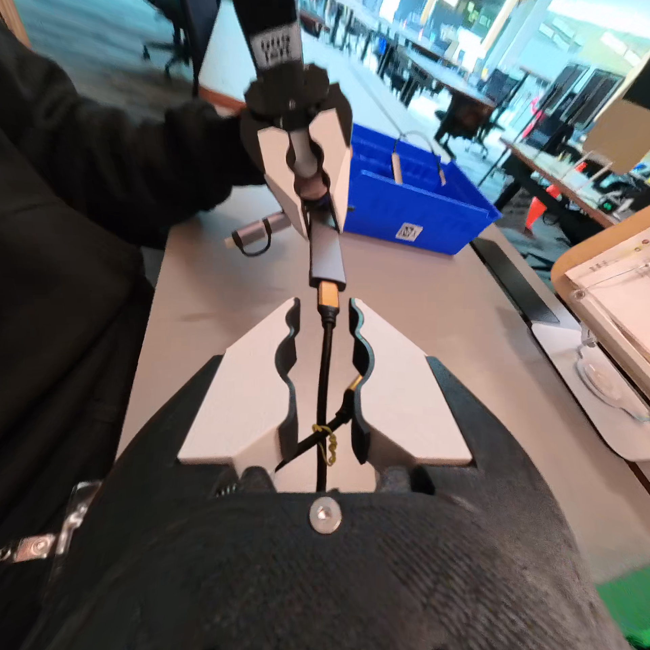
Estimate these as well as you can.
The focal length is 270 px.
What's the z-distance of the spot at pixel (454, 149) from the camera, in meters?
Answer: ~4.326 meters
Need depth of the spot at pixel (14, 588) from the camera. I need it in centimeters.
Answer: ~17.7 centimeters
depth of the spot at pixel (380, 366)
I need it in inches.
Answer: ~3.5 inches
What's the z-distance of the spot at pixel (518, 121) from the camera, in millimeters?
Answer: ~4112 millimeters
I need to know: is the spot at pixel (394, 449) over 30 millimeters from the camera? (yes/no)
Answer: yes
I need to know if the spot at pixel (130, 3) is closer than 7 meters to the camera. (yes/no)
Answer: yes
